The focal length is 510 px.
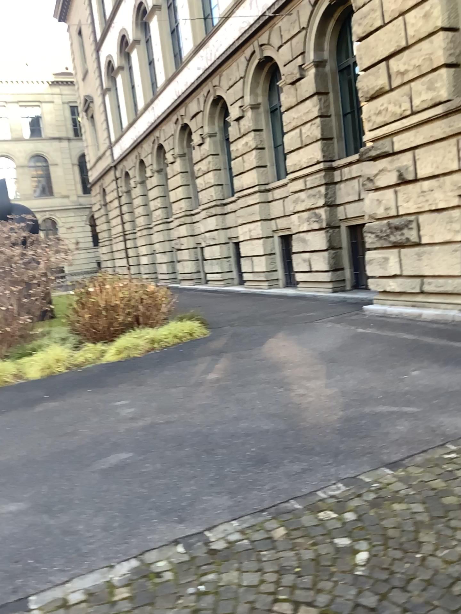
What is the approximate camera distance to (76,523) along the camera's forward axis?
10.2 ft

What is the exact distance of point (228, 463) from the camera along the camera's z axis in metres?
3.75

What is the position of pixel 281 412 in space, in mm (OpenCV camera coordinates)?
(475, 1036, 4660)

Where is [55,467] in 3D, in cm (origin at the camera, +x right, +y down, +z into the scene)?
(-141, 136, 409)

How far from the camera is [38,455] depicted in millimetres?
4430

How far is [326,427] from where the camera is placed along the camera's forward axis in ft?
13.7

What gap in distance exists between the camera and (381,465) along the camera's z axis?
3389 mm

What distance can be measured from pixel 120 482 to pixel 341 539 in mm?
1713

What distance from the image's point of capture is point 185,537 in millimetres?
2824

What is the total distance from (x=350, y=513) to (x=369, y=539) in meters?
0.27

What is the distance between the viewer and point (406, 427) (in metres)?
3.96

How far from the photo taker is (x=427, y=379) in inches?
197

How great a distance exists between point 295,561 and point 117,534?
1060mm

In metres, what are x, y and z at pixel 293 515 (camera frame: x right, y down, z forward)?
(0.37, 1.25, 2.92)

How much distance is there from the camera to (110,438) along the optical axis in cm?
459
